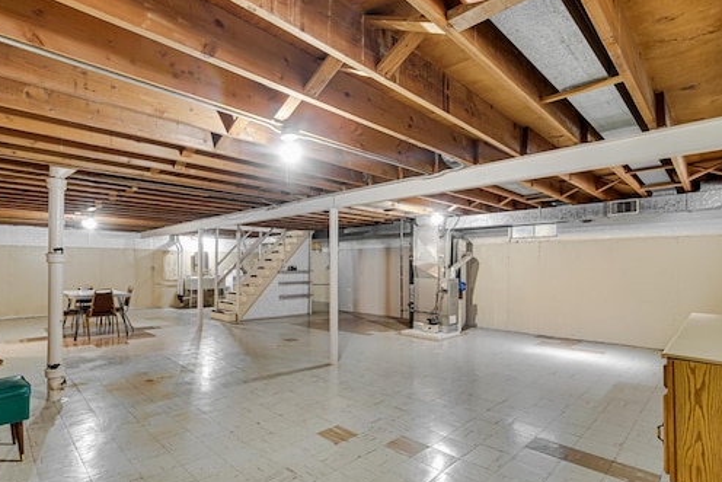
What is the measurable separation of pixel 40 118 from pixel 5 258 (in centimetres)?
845

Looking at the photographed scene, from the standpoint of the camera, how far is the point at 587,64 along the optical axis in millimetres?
2181

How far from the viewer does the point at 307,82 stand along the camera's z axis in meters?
2.11

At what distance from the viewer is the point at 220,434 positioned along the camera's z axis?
9.13 feet

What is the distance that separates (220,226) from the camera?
298 inches

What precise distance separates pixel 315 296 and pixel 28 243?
7674 millimetres

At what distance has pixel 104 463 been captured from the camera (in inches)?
89.9

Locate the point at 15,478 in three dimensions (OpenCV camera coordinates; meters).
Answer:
(-2.12, 1.46, 2.06)

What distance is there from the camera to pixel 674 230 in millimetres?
6185

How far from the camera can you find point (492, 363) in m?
5.23

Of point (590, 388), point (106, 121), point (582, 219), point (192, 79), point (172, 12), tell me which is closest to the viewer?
point (172, 12)

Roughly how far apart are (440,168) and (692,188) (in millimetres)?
3480

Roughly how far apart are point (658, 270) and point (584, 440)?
14.7ft

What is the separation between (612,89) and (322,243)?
956 cm

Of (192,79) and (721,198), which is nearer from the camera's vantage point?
(192,79)

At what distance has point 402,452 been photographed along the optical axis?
8.67ft

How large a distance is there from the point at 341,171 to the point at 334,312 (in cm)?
187

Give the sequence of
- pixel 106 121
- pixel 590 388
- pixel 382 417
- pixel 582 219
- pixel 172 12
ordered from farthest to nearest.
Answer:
pixel 582 219, pixel 590 388, pixel 382 417, pixel 106 121, pixel 172 12

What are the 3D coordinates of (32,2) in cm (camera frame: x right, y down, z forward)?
(-141, -102, 157)

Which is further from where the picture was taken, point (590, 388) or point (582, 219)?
point (582, 219)

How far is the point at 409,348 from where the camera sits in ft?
19.6

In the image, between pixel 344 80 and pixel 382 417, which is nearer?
pixel 344 80

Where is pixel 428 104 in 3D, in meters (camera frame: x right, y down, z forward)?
(0.37, -0.76, 2.24)
